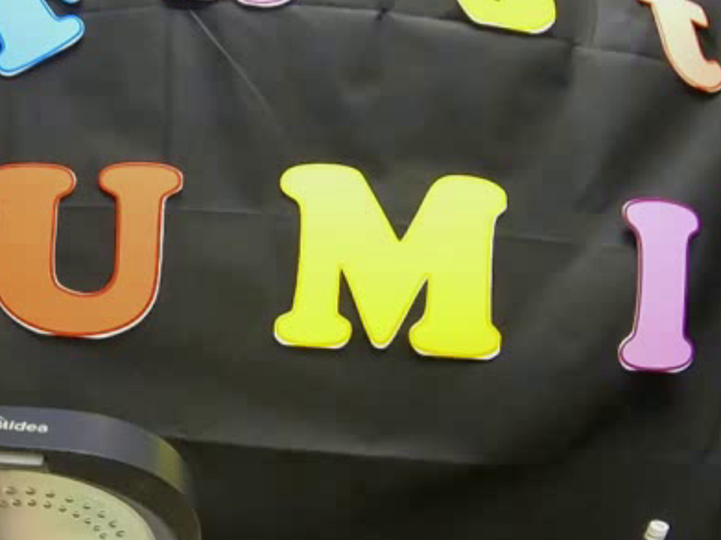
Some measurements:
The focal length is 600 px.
What is the direct line distance between point 47,365 and point 100,48?
1. 58.4 centimetres
2. 121.6 centimetres
1
How far is point 150,211 from point 70,128?
1. 20.4 centimetres
2. 13.2 centimetres
1
What's the z-distance of point 214,148 from the camera?
1. 19.4 centimetres
2. 40.0 centimetres
3. 82.4 centimetres
3
